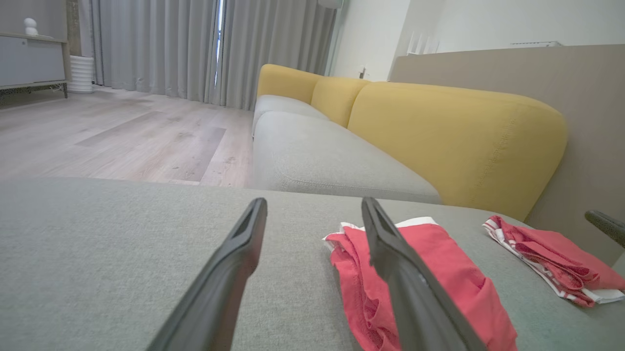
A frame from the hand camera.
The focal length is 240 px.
The distance of the garment near (439,263) from point (435,250) is about 19 mm.
Between point (283,305) and the yellow backrest near (454,141), the distance is 821 mm.
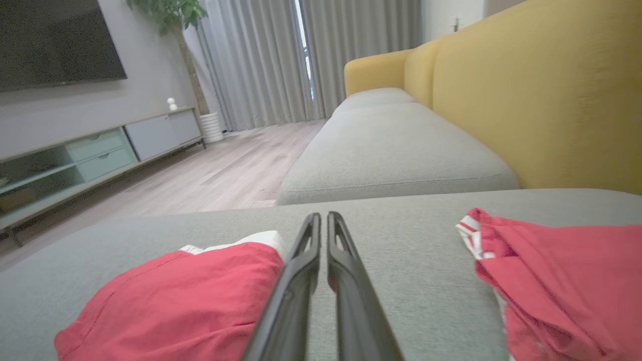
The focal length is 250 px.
The distance of the garment near (176,301) from point (58,184) is about 2267 mm.
Between point (432,223) and point (219,296), the distance is 252 mm.
